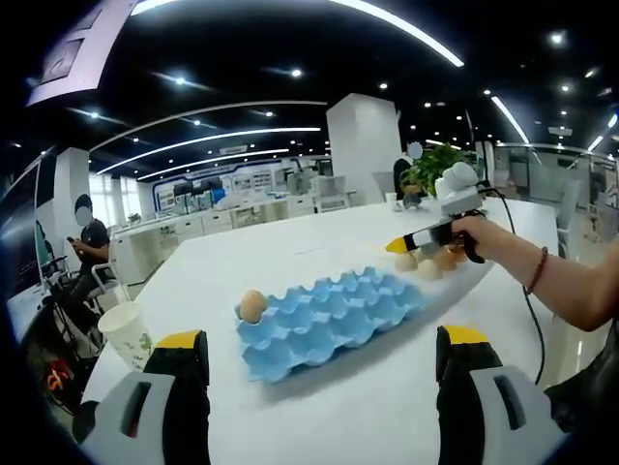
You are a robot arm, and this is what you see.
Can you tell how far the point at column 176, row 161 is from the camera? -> 479.0 centimeters
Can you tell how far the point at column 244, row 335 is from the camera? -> 21.6 centimeters
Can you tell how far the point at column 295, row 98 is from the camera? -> 349.6 centimeters
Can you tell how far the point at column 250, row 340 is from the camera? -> 21.3 centimeters
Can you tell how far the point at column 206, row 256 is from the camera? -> 63.8 centimeters
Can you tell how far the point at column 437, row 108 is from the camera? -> 361.4 centimeters
